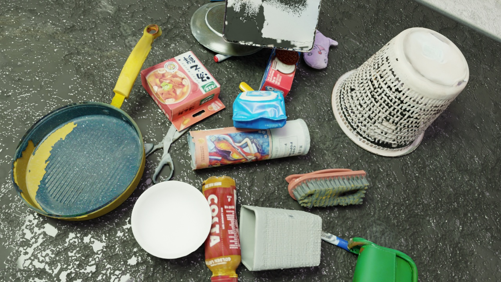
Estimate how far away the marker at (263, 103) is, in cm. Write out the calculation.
Edges: (233, 103), (284, 103)
Real size across the view ~ 10.5 cm
Size in the image = 284 - 233 = 51 px
Focal length ~ 360 px
Distance from the camera = focal length * real size / size in the image = 360 * 10.5 / 51 = 74.1 cm
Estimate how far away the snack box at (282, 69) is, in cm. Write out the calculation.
Edges: (297, 51), (284, 97)
Real size across the view ~ 10.2 cm
Size in the image = sqrt((297 - 284)**2 + (97 - 51)**2) = 48 px
Distance from the camera = focal length * real size / size in the image = 360 * 10.2 / 48 = 76.5 cm
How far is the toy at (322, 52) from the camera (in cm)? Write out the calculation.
Edges: (328, 37), (311, 67)
Real size across the view ~ 7.9 cm
Size in the image = sqrt((328 - 311)**2 + (67 - 37)**2) = 34 px
Distance from the camera = focal length * real size / size in the image = 360 * 7.9 / 34 = 83.6 cm
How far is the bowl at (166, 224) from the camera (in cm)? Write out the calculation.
Edges: (131, 219), (211, 219)
Real size across the view ~ 12.7 cm
Size in the image = 211 - 131 = 80 px
Distance from the camera = focal length * real size / size in the image = 360 * 12.7 / 80 = 57.1 cm
